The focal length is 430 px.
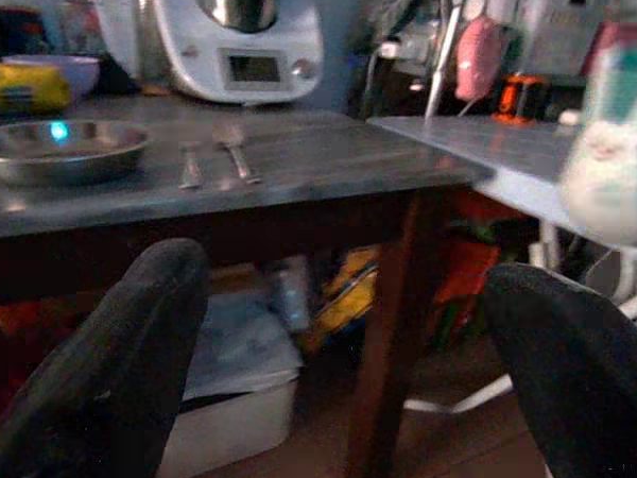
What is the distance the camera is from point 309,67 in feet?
2.611

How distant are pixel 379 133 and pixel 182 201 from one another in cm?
37.5

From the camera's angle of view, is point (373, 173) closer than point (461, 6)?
Yes

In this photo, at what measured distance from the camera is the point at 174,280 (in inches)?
3.14

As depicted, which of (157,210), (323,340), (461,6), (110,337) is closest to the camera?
(110,337)

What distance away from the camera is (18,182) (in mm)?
366

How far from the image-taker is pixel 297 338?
3.379 feet

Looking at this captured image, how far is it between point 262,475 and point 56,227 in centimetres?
77.4

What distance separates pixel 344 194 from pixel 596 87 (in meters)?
0.249

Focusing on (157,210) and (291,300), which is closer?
(157,210)

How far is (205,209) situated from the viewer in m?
0.387

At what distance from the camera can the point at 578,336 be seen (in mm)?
70

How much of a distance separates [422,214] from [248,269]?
58.9 centimetres

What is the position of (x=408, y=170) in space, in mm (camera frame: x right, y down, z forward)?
(102, -78, 494)

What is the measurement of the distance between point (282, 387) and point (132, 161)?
61.3 centimetres

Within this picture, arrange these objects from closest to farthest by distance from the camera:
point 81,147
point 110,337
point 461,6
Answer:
point 110,337
point 81,147
point 461,6

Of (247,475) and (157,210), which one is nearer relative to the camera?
(157,210)

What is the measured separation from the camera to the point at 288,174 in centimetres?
44.6

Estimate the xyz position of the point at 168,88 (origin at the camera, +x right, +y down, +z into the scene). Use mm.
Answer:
(-294, -293, 844)

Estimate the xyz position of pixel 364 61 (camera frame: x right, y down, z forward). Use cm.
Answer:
(10.8, -41.8, 101.9)

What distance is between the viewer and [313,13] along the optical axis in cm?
83.5

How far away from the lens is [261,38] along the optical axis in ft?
2.563

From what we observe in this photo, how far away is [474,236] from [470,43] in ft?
1.617
